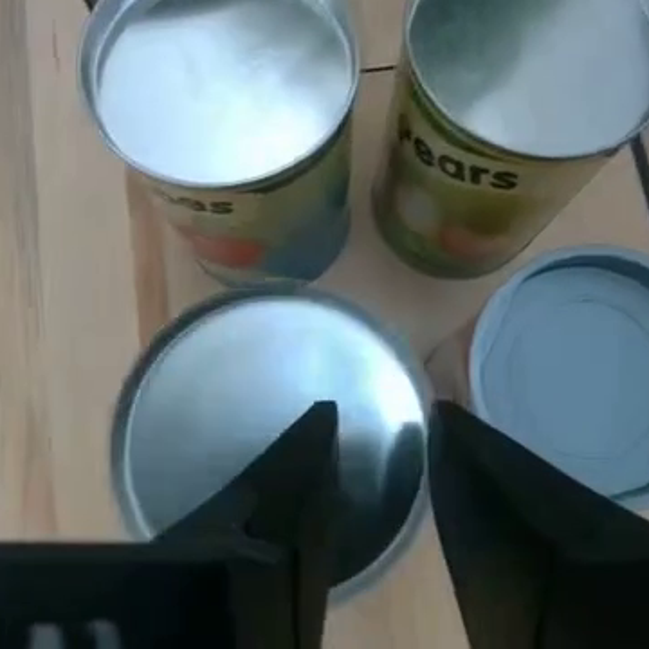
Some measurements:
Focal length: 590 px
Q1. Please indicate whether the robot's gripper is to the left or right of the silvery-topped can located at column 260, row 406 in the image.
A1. right

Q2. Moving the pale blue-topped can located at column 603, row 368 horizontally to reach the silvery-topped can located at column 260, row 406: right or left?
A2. left

